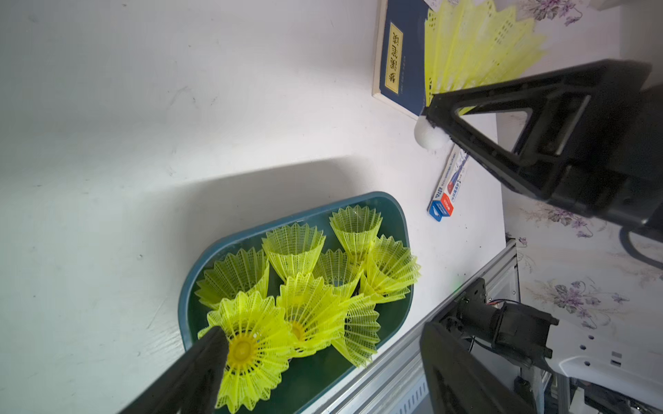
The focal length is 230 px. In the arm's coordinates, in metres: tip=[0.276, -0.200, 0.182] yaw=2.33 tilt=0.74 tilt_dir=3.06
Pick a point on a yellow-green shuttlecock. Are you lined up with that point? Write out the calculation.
Yellow-green shuttlecock: pixel (254, 325)
Going straight down, the gripper lands at: (237, 260)
Gap right in the image ≈ 0.005 m
Gap up in the image ≈ -0.047 m
Image right, in the arm's axes = (cos(yaw), sin(yaw)) = (cos(2.33), sin(2.33)) = (-0.688, 0.725)
Image up, in the arm's axes = (-sin(yaw), cos(yaw)) = (-0.725, -0.688)
Move = gap right × image right + gap up × image up = 0.005 × (-0.688, 0.725) + (-0.047) × (-0.725, -0.688) = (0.031, 0.036) m
Target = tip + move = (0.276, -0.200) + (0.031, 0.036) = (0.307, -0.164) m
Distance to move = √(0.031² + 0.036²) = 0.048 m
Lined up (within 0.02 m)? 0.048 ≥ 0.02, so no
